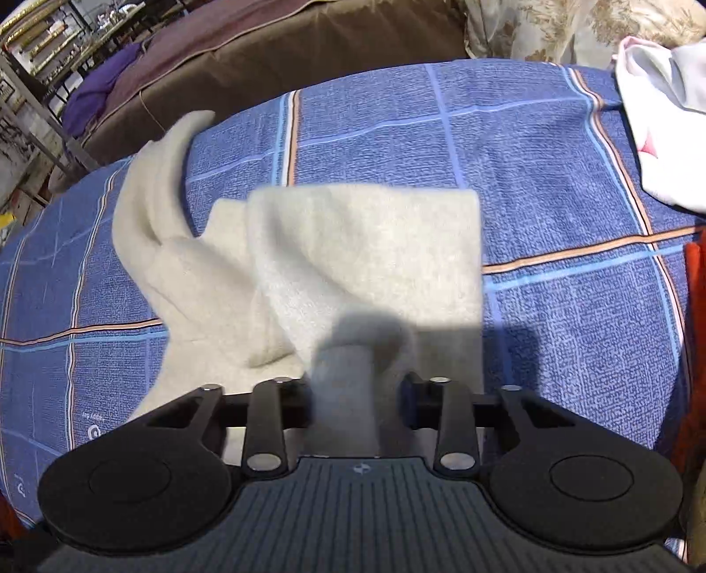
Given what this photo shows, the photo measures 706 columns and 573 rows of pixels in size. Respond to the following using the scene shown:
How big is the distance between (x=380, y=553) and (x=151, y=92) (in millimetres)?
877

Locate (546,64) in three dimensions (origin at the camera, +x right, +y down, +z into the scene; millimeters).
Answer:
(188, -225, 238)

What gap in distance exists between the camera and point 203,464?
5.1 cm

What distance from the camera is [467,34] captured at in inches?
23.72

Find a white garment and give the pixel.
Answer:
(652, 132)

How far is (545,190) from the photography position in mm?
209

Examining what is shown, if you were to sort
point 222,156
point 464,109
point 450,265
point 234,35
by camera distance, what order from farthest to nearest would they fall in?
point 234,35 → point 222,156 → point 464,109 → point 450,265

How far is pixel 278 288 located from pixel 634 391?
0.22 m

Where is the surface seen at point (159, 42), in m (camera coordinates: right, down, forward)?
(-0.653, -0.787, 0.693)

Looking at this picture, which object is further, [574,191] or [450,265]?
[574,191]

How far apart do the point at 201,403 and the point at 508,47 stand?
0.74m

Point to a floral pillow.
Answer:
(573, 26)

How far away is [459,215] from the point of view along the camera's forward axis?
173mm

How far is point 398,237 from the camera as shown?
17.4 centimetres

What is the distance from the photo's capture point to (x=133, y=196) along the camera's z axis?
0.30m

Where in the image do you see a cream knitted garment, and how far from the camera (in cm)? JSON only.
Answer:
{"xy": [353, 246], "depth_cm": 17.3}

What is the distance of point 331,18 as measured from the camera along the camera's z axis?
0.54 metres

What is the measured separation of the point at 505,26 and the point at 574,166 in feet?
1.62

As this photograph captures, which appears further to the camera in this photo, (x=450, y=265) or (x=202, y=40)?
(x=202, y=40)

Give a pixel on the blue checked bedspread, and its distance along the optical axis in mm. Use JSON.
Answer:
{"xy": [551, 185], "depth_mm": 209}

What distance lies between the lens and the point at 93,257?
312 mm
